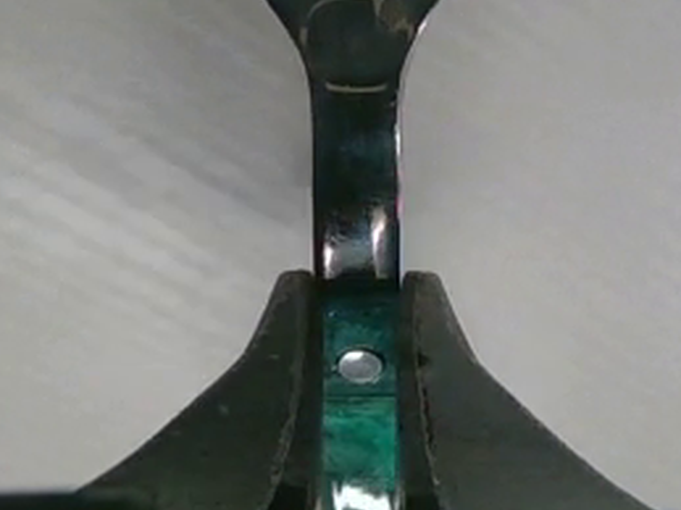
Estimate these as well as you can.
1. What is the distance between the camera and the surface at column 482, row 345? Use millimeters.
It's roughly 182 mm from the lens.
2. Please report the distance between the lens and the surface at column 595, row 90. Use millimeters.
It's 151 mm away.
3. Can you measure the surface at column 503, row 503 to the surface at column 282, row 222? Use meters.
Straight line: 0.094 m.
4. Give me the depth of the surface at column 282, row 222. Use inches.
It's 6.5 in away.
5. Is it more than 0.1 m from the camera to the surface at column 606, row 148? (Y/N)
Y
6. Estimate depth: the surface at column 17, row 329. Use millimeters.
The depth is 175 mm.
